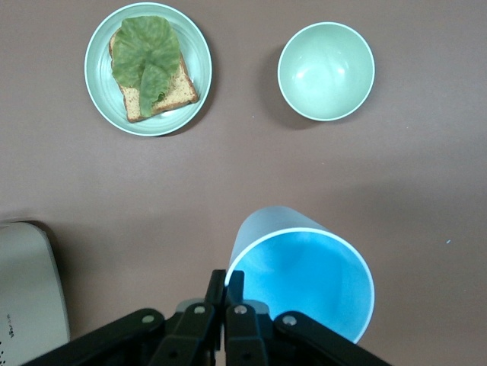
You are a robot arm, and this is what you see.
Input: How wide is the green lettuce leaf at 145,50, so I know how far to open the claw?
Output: 0.10m.
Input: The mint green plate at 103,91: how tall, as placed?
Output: 0.02m.
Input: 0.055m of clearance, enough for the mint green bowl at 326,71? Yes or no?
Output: No.
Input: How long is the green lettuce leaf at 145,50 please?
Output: 0.15m.
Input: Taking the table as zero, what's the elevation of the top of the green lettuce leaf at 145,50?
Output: 0.04m.
